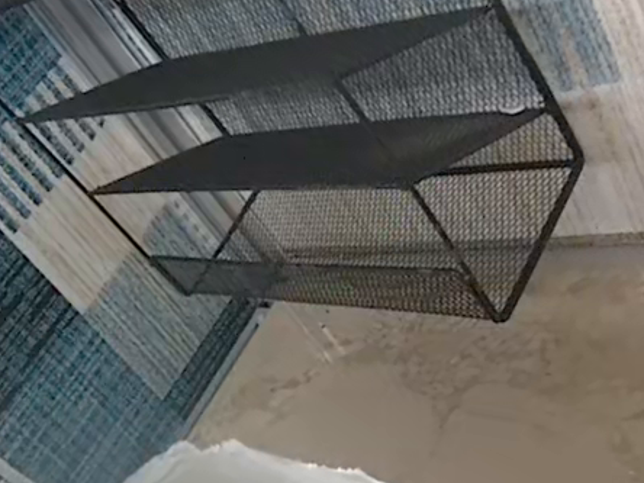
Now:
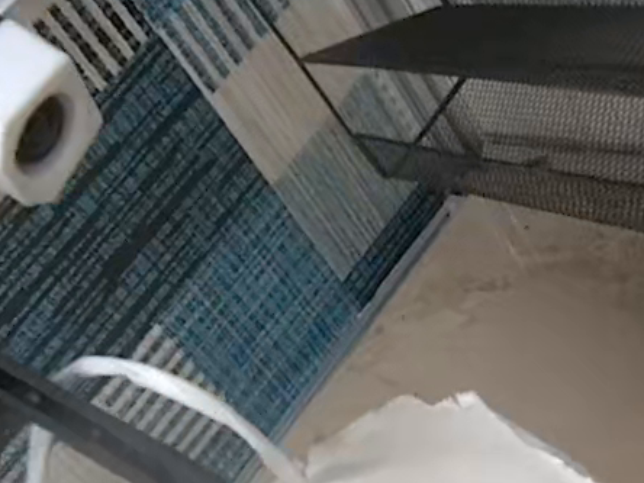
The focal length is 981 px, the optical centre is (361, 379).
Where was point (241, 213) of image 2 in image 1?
[54, 344]
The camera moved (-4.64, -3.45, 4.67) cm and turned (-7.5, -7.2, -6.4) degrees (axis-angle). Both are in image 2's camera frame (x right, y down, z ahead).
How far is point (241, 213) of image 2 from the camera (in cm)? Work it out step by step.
In image 1: (54, 344)
Lens distortion: small, but non-square pixels can throw off triangulation
Depth by eye ≈ 78.5 cm
